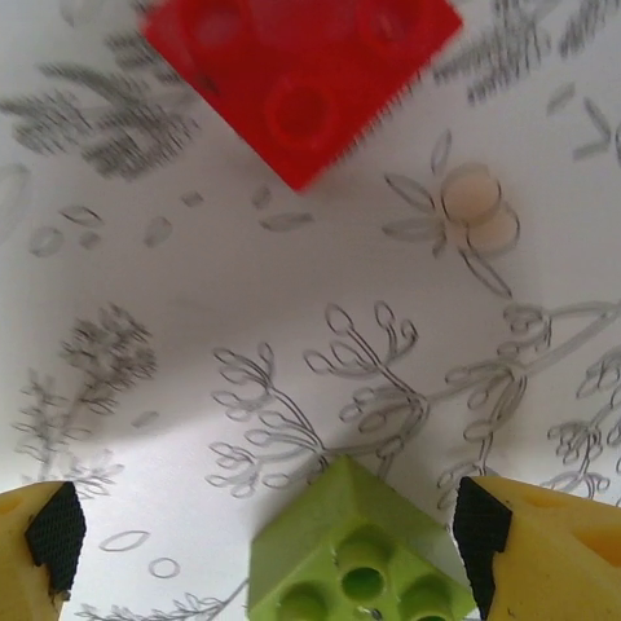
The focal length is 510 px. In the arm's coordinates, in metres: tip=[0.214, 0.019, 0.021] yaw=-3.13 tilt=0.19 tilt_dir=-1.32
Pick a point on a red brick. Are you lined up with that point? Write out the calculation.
Red brick: at (299, 66)
Going straight down, the gripper lands at: (272, 461)
Gap right in the picture ≈ 0.006 m
Gap up in the picture ≈ 0.073 m
Picture right, in the arm's axes = (cos(yaw), sin(yaw)) = (cos(-3.13), sin(-3.13)) = (-1.000, -0.012)
Picture up, in the arm's axes = (-sin(yaw), cos(yaw)) = (0.012, -1.000)
Move = gap right · picture right + gap up · picture up = 0.006 · (-1.000, -0.012) + 0.073 · (0.012, -1.000) = (-0.005, -0.073) m
New position = tip + move = (0.214, 0.019) + (-0.005, -0.073) = (0.209, -0.054) m
Distance to move = √((-0.005)² + (-0.073)²) = 0.073 m
Lined up (within 0.02 m)? 0.073 ≥ 0.02, so no
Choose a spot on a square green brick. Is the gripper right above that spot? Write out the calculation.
Square green brick: at (357, 563)
Going straight down, the gripper lands at: (272, 461)
Gap right in the picture ≈ 0.016 m
Gap up in the picture ≈ -0.008 m
Picture right, in the arm's axes = (cos(yaw), sin(yaw)) = (cos(-3.13), sin(-3.13)) = (-1.000, -0.012)
Picture up, in the arm's axes = (-sin(yaw), cos(yaw)) = (0.012, -1.000)
Move = gap right · picture right + gap up · picture up = 0.016 · (-1.000, -0.012) + (-0.008) · (0.012, -1.000) = (-0.016, 0.008) m
New position = tip + move = (0.214, 0.019) + (-0.016, 0.008) = (0.198, 0.027) m
Distance to move = √((-0.016)² + 0.008²) = 0.018 m
Lined up (within 0.02 m)? 0.018 < 0.02, so yes
